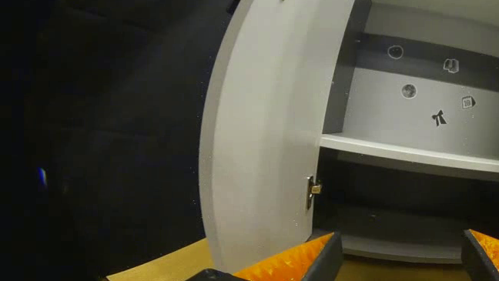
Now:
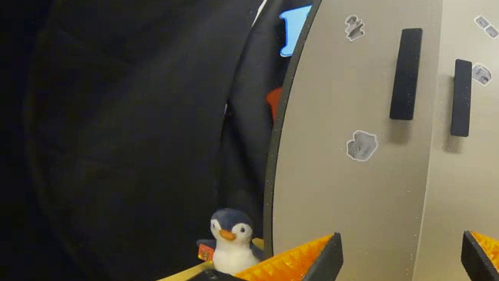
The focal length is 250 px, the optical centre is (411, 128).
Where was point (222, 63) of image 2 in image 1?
hidden
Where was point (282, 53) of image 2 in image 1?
hidden
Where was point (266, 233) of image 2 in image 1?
hidden
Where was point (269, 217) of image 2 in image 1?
hidden
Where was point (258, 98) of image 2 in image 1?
hidden
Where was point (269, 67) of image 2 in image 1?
hidden
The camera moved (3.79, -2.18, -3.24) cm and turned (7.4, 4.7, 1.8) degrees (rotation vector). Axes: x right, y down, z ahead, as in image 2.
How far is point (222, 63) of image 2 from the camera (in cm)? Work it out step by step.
Match in image 1: hidden, so can't triangulate
Depth by eye ≈ 87.2 cm
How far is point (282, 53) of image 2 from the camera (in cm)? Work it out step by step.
Match in image 1: hidden, so can't triangulate
Depth by eye ≈ 115.4 cm
